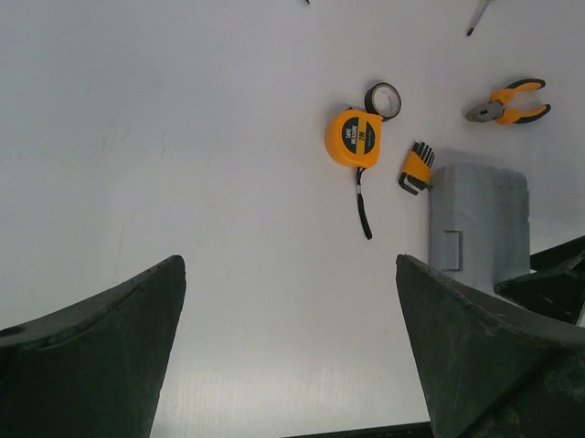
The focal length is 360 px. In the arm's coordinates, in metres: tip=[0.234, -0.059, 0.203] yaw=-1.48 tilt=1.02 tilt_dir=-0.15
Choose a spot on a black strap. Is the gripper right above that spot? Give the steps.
Black strap: at (360, 169)
Where the gripper would land: (218, 259)
Error right in the picture ≈ 0.149 m
Error up in the picture ≈ 0.095 m
Picture right, in the arm's axes = (cos(yaw), sin(yaw)) = (cos(-1.48), sin(-1.48)) = (0.091, -0.996)
Picture up, in the arm's axes = (-sin(yaw), cos(yaw)) = (0.996, 0.091)
Move = error right × picture right + error up × picture up = 0.149 × (0.091, -0.996) + 0.095 × (0.996, 0.091) = (0.108, -0.140) m
New position = tip + move = (0.234, -0.059) + (0.108, -0.140) = (0.342, -0.199) m
Length of the move = √(0.108² + (-0.140)²) = 0.177 m
Lined up (within 0.02 m)? 0.177 ≥ 0.02, so no
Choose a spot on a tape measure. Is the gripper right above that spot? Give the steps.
Tape measure: at (354, 132)
Where the gripper would land: (218, 259)
Error right in the picture ≈ 0.135 m
Error up in the picture ≈ 0.129 m
Picture right, in the arm's axes = (cos(yaw), sin(yaw)) = (cos(-1.48), sin(-1.48)) = (0.091, -0.996)
Picture up, in the arm's axes = (-sin(yaw), cos(yaw)) = (0.996, 0.091)
Move = error right × picture right + error up × picture up = 0.135 × (0.091, -0.996) + 0.129 × (0.996, 0.091) = (0.141, -0.123) m
New position = tip + move = (0.234, -0.059) + (0.141, -0.123) = (0.375, -0.182) m
Length of the move = √(0.141² + (-0.123)²) = 0.187 m
Lined up (within 0.02 m)? 0.187 ≥ 0.02, so no
